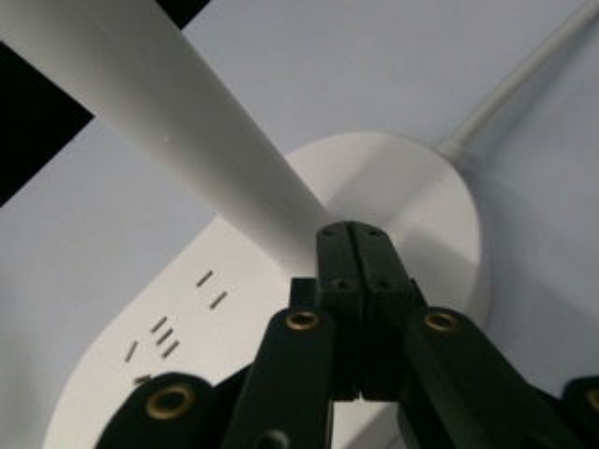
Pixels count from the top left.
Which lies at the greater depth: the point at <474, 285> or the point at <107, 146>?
point at <107, 146>

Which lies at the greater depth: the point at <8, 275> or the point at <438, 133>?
point at <8, 275>

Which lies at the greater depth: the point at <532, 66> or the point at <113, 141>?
point at <113, 141>

